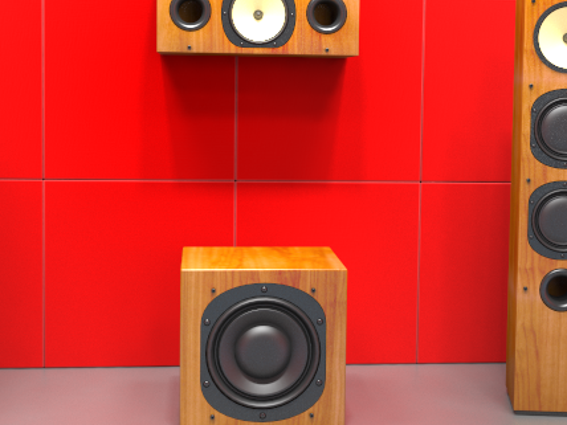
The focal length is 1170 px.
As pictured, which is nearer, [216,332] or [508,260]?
[216,332]

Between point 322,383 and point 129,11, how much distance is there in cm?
113

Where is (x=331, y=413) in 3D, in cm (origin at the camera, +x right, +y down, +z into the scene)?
(11, 44, 258)

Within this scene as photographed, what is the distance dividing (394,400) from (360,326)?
0.38 m

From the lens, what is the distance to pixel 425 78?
10.3ft

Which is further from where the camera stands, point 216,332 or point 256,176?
point 256,176

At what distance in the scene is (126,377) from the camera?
3050 mm

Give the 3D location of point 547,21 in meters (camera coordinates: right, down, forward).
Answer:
(0.60, -0.43, 2.62)

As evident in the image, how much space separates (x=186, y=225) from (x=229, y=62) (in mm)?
446

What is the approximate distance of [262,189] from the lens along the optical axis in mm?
3136

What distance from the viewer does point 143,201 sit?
312 cm

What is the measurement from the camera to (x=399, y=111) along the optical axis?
3137 millimetres

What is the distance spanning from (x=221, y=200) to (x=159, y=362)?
1.52ft

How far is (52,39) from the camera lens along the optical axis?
305cm

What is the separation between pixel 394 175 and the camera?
3.16 m

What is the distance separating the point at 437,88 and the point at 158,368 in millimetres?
1058

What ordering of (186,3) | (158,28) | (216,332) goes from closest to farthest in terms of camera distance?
1. (216,332)
2. (158,28)
3. (186,3)

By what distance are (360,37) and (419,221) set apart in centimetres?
52

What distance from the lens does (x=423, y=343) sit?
10.5 ft

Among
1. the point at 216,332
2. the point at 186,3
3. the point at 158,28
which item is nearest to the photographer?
the point at 216,332

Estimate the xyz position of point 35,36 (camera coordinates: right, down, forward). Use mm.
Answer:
(-640, -456, 3050)

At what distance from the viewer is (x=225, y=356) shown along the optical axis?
2558 mm

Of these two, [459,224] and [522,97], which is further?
[459,224]
